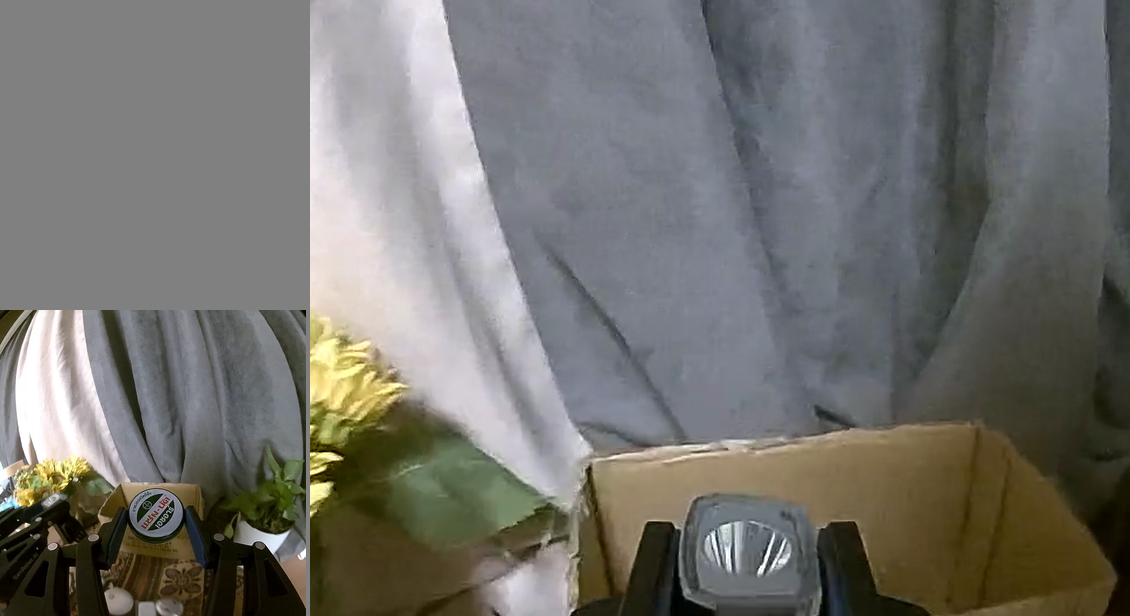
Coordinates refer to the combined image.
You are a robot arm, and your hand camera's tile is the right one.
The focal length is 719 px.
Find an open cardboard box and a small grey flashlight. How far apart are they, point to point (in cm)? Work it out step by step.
Open cardboard box: pixel (1038, 551), depth ≈ 34.2 cm
Small grey flashlight: pixel (752, 563), depth ≈ 10.1 cm
Gap in the image plane ≈ 16.4 cm
Depth gap = 34.2 − 10.1 = 24.1 cm
Distance = √(gap in the image plane² + depth gap²) = √(16.4² + 24.1²) = 29.2 cm
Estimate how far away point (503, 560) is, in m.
0.425
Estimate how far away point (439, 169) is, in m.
0.360
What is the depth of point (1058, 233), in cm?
31.1
